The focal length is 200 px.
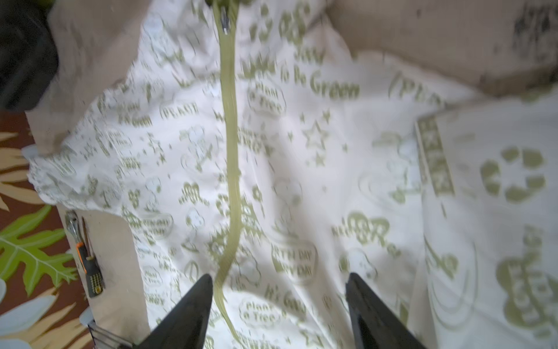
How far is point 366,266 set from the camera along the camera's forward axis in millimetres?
187

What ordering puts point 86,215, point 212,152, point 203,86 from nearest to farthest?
1. point 203,86
2. point 212,152
3. point 86,215

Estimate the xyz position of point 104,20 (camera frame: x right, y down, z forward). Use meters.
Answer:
(-0.271, -0.224, 0.305)

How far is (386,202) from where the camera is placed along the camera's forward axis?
16.8 centimetres

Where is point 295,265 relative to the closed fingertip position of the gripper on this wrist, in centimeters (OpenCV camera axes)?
(1.8, 3.9, 11.0)

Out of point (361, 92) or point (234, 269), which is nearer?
point (361, 92)

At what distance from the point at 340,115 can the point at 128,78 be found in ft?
0.987

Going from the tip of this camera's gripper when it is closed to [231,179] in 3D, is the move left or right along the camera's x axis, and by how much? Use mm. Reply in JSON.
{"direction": "left", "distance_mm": 58}

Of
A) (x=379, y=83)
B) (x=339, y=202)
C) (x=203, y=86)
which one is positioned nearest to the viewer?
(x=379, y=83)

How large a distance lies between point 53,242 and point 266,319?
2.496ft

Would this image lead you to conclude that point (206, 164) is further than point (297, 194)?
Yes

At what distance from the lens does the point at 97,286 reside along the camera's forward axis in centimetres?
49.1

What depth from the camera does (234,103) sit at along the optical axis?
209 mm

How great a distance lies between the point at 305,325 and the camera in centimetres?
21.6

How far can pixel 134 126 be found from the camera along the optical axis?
0.894 ft

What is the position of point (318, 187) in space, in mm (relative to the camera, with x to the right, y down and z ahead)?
(40, 12, 193)

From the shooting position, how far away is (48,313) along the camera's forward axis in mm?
563

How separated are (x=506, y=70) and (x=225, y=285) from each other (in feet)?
1.044

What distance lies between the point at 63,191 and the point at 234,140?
1.524 feet

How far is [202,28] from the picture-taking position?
0.641 feet

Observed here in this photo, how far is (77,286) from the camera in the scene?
2.042ft

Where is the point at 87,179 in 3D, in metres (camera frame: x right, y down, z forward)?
(-0.375, 0.010, 0.384)

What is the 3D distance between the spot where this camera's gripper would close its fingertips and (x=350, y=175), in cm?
11.5

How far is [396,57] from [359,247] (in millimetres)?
153

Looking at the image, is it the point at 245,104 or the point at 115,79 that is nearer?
the point at 245,104

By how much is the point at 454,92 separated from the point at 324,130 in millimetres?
92

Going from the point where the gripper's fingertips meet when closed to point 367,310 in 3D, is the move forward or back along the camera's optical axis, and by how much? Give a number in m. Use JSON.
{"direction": "back", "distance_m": 0.022}
